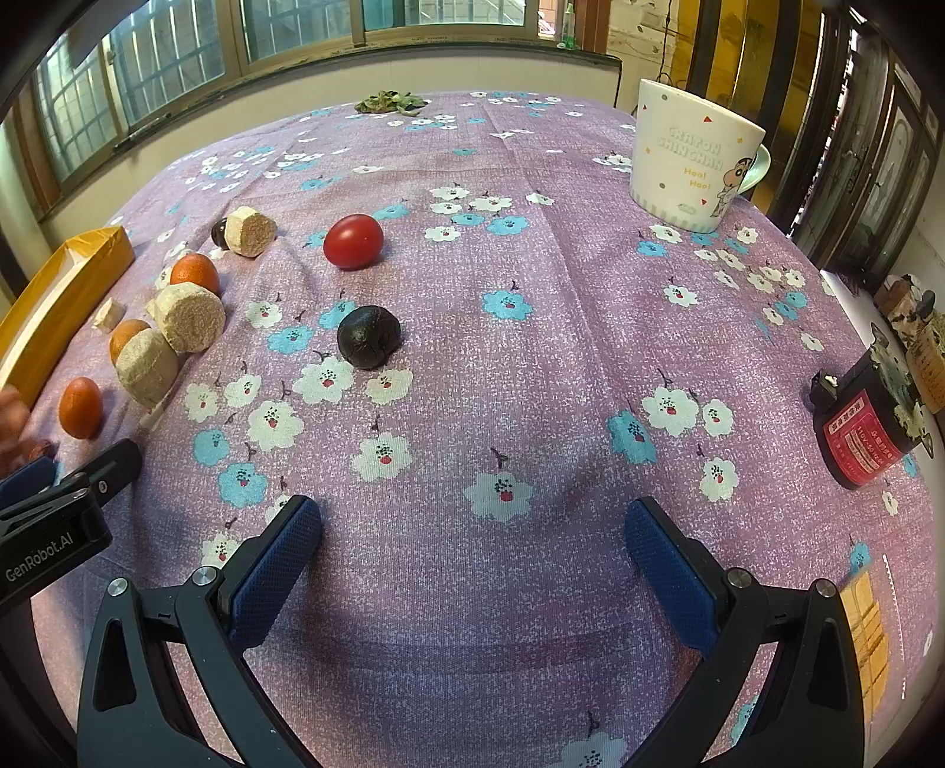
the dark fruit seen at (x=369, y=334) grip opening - 2.5 cm
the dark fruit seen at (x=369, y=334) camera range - 13.3 cm
